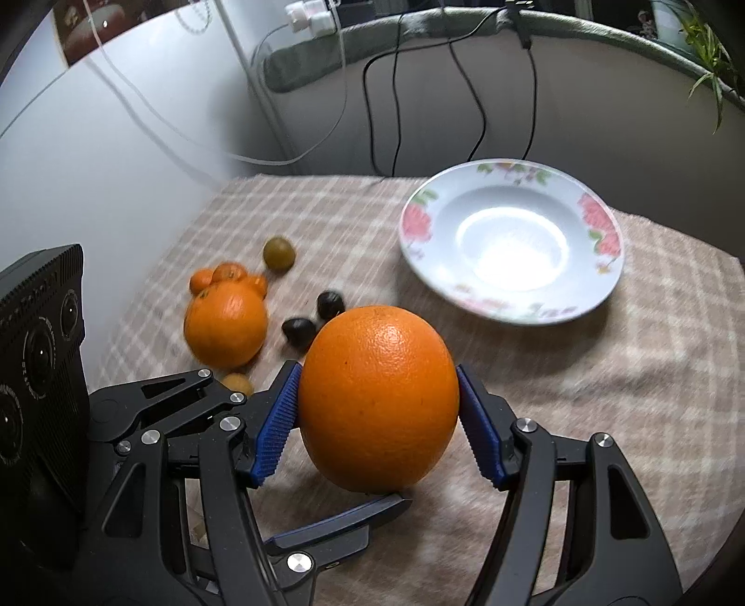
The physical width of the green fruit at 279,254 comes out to 0.032 m.
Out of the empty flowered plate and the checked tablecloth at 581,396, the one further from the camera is the empty flowered plate.
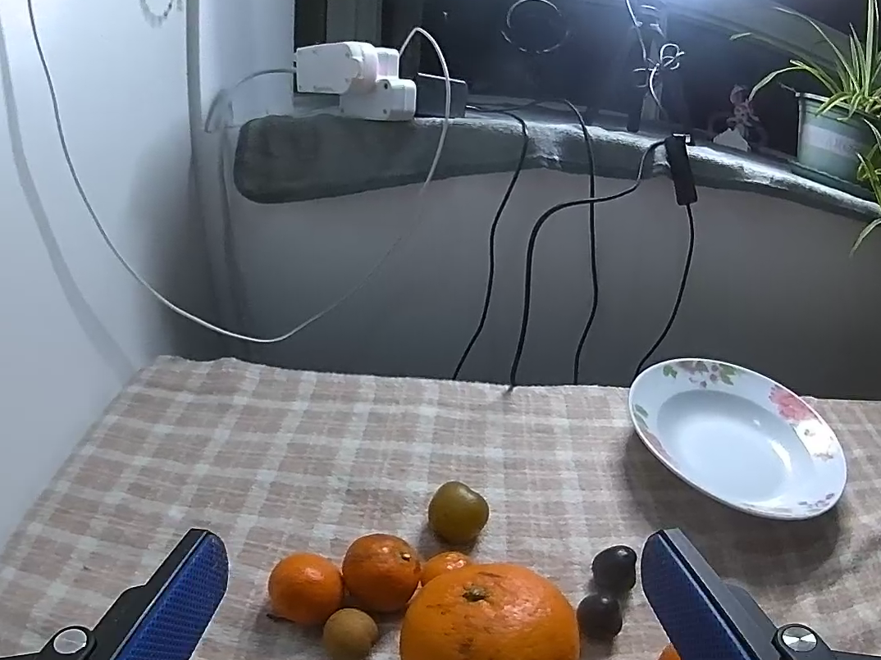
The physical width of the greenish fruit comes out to 0.032 m.
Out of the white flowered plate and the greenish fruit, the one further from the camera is the white flowered plate.
